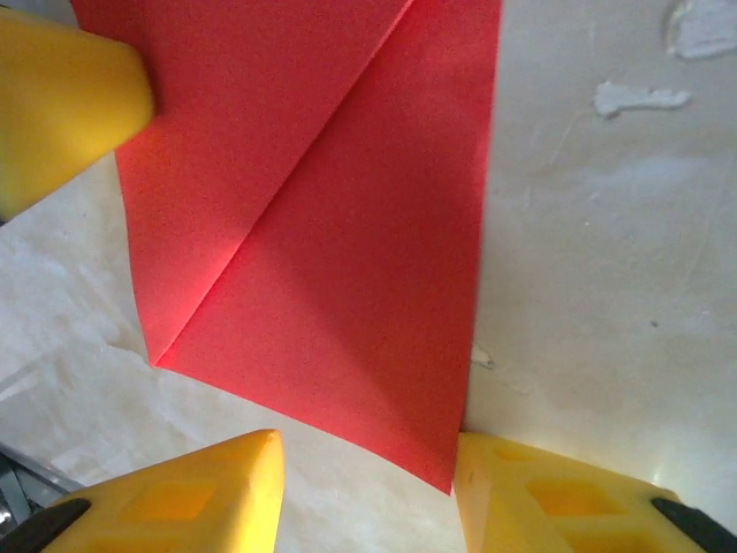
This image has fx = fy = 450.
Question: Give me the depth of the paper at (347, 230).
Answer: 88 mm

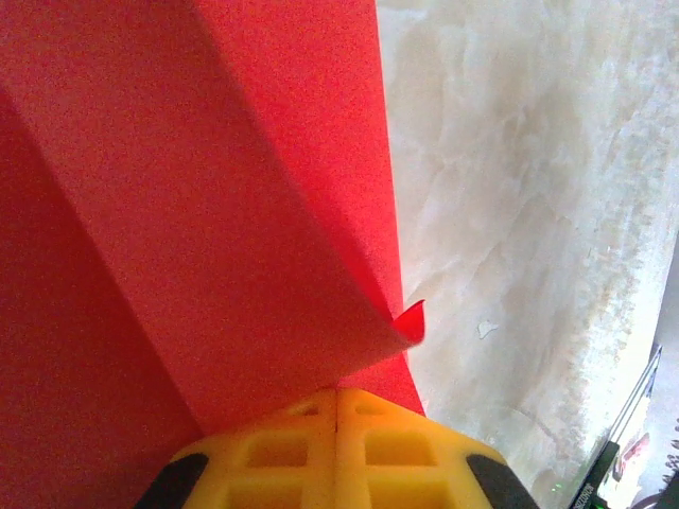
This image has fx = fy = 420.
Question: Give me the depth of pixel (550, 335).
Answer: 202 mm

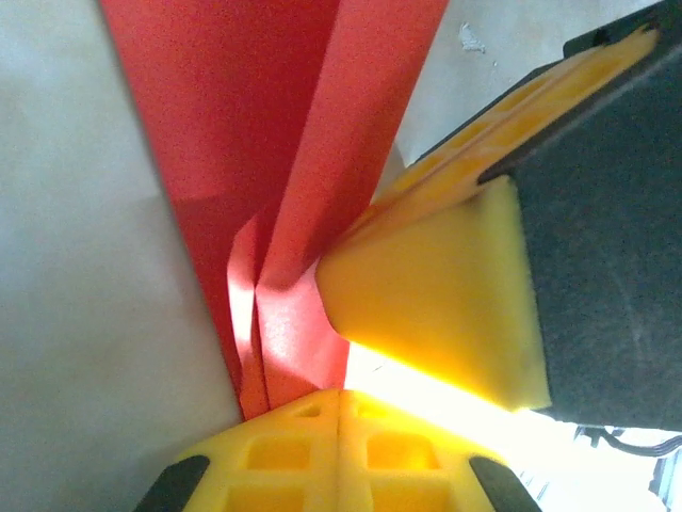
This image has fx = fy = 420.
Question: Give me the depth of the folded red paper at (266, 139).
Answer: 66 mm

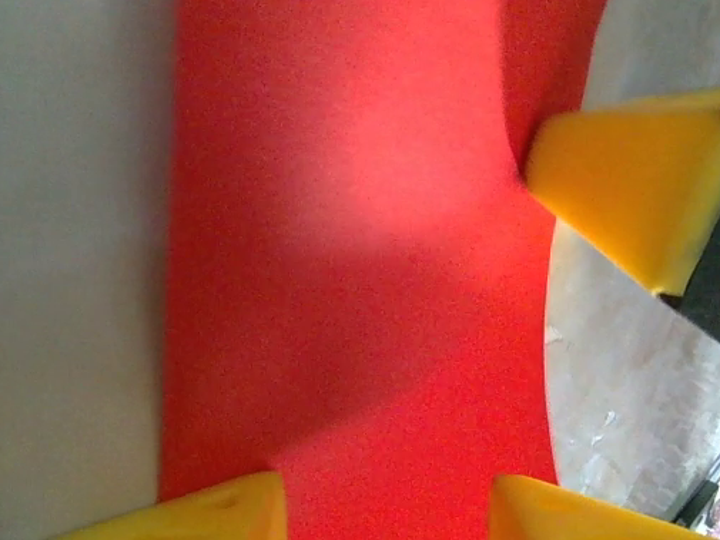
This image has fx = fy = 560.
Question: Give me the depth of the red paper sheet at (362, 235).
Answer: 90 mm

